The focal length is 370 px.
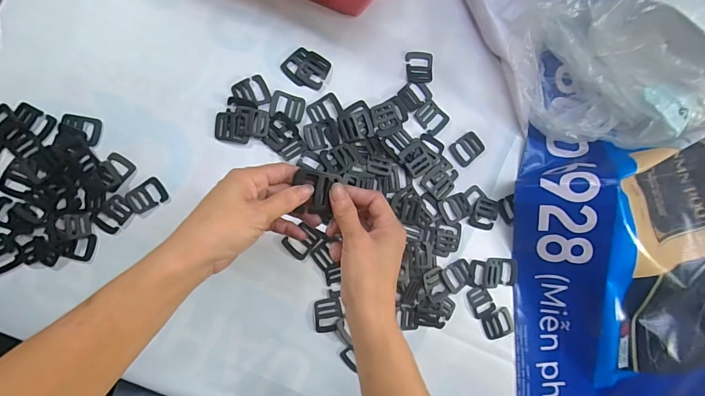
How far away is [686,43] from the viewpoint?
441mm

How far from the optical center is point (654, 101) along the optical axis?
0.458m

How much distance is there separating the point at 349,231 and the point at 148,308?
155 mm

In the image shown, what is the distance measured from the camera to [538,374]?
0.535 m

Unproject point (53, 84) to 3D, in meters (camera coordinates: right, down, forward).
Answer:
(-0.356, -0.135, 0.437)

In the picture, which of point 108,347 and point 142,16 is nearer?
point 108,347

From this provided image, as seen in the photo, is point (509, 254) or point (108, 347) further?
point (509, 254)

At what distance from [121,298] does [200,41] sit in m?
0.347

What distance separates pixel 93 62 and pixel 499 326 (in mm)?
630

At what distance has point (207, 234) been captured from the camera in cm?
26.0

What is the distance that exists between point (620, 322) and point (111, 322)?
59.1cm

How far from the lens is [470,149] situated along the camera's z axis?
0.519 meters

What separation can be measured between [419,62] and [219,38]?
0.871 feet

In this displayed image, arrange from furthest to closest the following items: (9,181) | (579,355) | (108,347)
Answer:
(579,355) > (9,181) > (108,347)

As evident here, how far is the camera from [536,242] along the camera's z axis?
0.503m

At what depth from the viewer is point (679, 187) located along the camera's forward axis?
51.2cm

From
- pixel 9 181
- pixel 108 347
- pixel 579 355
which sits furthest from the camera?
pixel 579 355

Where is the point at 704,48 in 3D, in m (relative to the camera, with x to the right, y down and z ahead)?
(0.413, -0.176, 0.431)

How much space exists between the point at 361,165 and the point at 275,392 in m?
0.321

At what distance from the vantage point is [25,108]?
42.9 centimetres

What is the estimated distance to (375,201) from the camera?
0.336m

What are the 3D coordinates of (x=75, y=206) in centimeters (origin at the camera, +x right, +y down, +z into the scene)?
(-32.9, 1.0, 43.6)

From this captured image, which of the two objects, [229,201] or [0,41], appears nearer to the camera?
[229,201]
